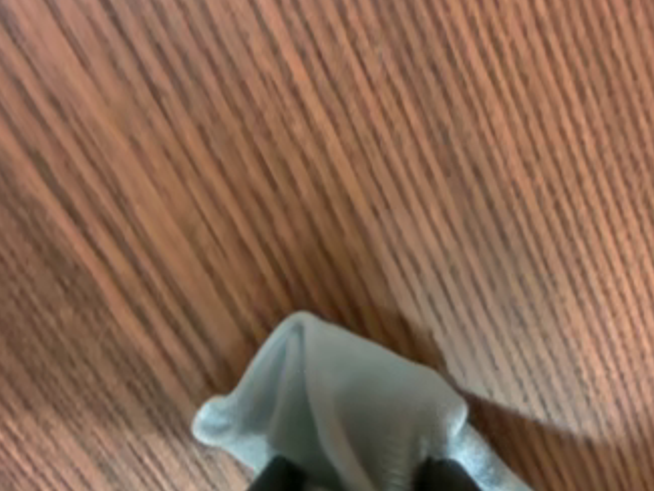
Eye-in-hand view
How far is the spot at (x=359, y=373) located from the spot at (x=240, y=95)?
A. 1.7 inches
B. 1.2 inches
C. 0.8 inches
A. 1.7 inches
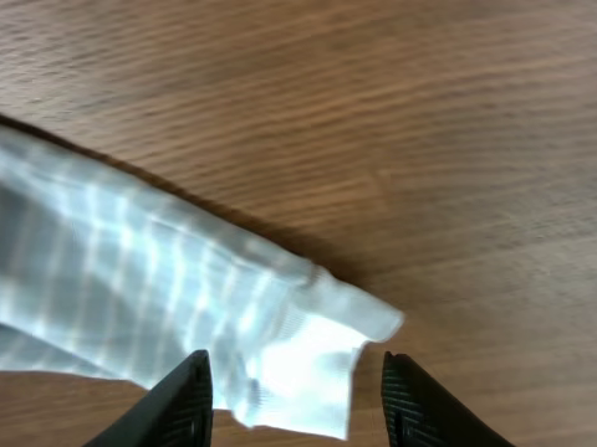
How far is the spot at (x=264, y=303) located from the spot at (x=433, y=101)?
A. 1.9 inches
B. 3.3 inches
B. 3.3 inches
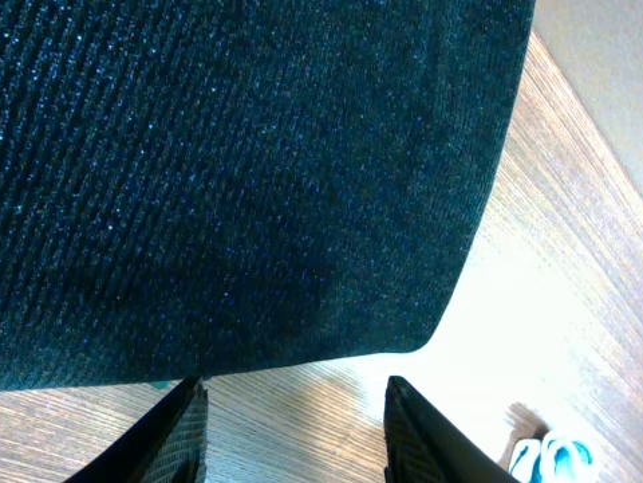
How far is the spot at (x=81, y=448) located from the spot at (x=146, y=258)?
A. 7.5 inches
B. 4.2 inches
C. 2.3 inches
A. 7.5 inches
